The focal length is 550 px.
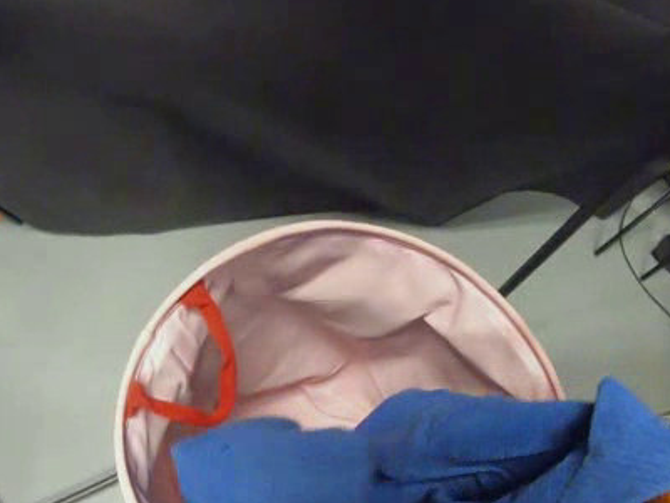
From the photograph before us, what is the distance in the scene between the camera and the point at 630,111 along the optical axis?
62.8cm

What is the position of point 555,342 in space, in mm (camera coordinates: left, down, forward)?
(-396, 178, 889)

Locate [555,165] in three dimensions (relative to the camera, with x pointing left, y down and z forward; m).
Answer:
(-0.326, -0.154, 0.746)

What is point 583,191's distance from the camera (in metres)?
0.808

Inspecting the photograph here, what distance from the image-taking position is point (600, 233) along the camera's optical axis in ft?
3.351

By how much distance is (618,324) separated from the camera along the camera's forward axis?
0.931 metres

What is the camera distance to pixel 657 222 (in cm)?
108.1

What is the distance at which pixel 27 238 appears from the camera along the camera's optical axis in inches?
30.14

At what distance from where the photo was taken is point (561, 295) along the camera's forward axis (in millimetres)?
935

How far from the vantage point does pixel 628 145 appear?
2.288 feet

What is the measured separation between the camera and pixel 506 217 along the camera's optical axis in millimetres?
994
